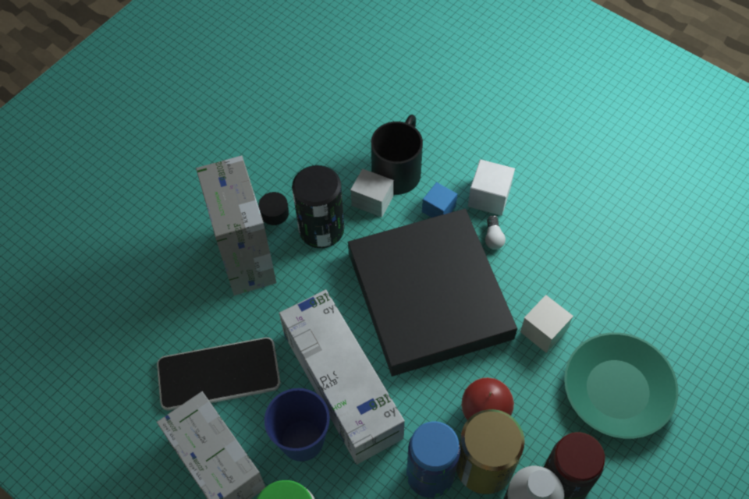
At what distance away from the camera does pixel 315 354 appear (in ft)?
3.852

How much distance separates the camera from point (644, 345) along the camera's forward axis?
1.229 m

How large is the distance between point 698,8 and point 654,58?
1.135 meters

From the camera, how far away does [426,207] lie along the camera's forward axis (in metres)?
1.338

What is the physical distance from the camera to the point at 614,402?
3.962 feet

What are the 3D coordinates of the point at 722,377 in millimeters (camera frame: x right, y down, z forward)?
(461, 170, 1227)

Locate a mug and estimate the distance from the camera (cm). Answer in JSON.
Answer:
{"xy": [396, 149], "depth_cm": 139.6}

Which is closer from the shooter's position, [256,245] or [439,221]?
[256,245]

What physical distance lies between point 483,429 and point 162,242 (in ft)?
1.800

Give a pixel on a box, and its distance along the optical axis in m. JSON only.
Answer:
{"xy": [237, 224], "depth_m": 1.159}

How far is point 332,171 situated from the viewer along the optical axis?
1250 mm

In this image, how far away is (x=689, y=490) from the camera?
1.155m

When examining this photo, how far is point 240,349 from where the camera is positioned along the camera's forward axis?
1.245 m

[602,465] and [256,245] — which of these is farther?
[256,245]

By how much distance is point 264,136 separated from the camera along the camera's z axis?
4.689 ft

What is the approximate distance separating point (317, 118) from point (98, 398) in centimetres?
53.4

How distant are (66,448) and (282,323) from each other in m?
0.317

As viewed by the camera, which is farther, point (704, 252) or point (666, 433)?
point (704, 252)

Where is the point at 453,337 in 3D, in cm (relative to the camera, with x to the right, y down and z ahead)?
(10.4, 11.6, 122.0)
